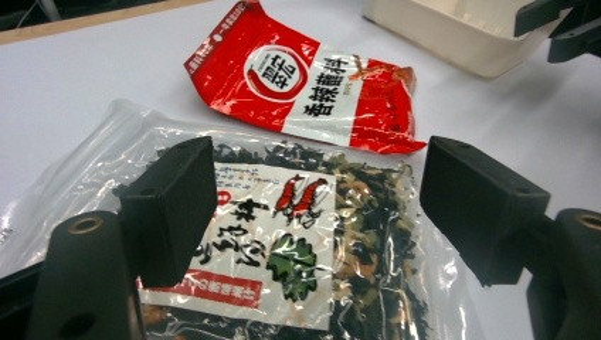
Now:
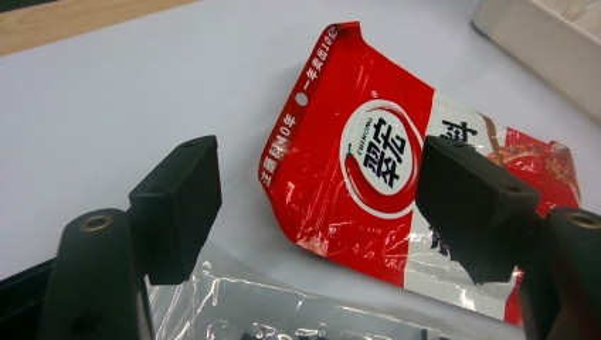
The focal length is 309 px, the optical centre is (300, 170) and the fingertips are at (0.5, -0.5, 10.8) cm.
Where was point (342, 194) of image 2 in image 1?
[243, 86]
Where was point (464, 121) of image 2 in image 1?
[339, 57]
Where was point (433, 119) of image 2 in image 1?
[317, 57]
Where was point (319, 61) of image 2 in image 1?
[231, 20]
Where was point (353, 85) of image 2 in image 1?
[256, 35]
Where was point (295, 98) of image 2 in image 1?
[213, 36]
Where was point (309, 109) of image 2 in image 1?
[223, 43]
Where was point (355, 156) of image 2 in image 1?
[255, 71]
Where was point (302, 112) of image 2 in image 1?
[218, 44]
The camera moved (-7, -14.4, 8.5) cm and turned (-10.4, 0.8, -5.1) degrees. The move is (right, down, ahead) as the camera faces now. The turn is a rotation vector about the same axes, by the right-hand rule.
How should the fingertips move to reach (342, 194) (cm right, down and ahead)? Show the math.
Same point in image 1: (243, 86)
Lens distortion: small
Corrected for the turn = (243, 86) rotated by (10.4, -0.8, 5.1) degrees = (245, 16)
Parallax in y = 16 − 194 = -178 px
Pixels from centre = 16 − 170 = -154 px
Depth = (focal length × move down − pixels from centre × move ahead) / parallax = (309 × (-14.4) − (-154) × 8.5) / (-178) = (-4449.6 − (-1309)) / (-178) = -3140.6 / (-178) = 17.6 cm
Right of the camera = (x − centre x) × depth / focal length = (342 − 300) × 17.6 / 309 = 2.4 cm
Down from the camera = (y − centre y) × depth / focal length = (194 − 170) × 17.6 / 309 = 1.4 cm
Offset = (right, down, depth) − fingertips = (2.4, 1.4, 17.6) − (0.5, -0.5, 10.8) = (1.9, 1.9, 6.8) cm
Between the fingers? no
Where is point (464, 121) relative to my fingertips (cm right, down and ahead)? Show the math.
Same point in image 1: (339, 57)
Lens distortion: small
Corrected for the turn = (339, 57) rotated by (10.4, -0.8, 5.1) degrees = (351, -7)
Parallax in y = -7 − 121 = -128 px
Pixels from centre = -7 − 170 = -177 px
Depth = (focal length × move down − pixels from centre × move ahead) / parallax = (309 × (-14.4) − (-177) × 8.5) / (-128) = (-4449.6 − (-1504.5)) / (-128) = -2945.1 / (-128) = 23.0 cm
Right of the camera = (x − centre x) × depth / focal length = (464 − 300) × 23.0 / 309 = 12.2 cm
Down from the camera = (y − centre y) × depth / focal length = (121 − 170) × 23.0 / 309 = -3.6 cm
Offset = (right, down, depth) − fingertips = (12.2, -3.6, 23.0) − (0.5, -0.5, 10.8) = (11.7, -3.1, 12.2) cm
Between the fingers? no
